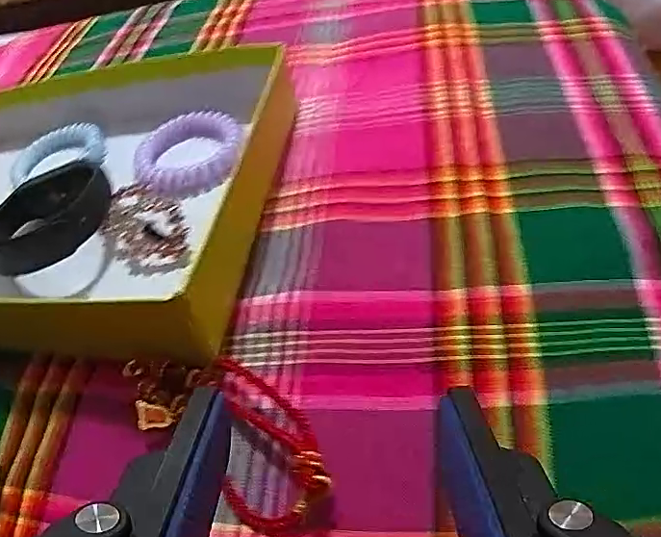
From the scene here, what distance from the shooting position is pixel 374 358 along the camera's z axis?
0.573 feet

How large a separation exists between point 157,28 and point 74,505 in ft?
1.11

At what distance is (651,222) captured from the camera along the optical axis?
0.620ft

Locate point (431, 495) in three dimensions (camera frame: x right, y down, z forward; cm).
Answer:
(2.6, 5.8, 14.4)

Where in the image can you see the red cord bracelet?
(274,457)

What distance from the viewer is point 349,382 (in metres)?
0.17

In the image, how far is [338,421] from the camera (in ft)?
0.54

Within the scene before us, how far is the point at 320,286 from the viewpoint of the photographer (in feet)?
0.65

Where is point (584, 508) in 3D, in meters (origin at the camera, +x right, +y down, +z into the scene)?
(0.038, 0.036, 0.078)

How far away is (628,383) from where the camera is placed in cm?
15.2

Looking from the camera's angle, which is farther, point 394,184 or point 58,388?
point 394,184

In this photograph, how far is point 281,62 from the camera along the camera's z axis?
24.3cm

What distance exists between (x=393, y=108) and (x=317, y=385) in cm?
14.5

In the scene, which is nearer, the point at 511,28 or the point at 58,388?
the point at 58,388

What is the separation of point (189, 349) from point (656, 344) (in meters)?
0.14

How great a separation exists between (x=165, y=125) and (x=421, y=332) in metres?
0.17

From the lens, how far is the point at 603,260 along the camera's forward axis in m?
0.18

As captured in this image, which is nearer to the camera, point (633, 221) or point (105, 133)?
point (633, 221)
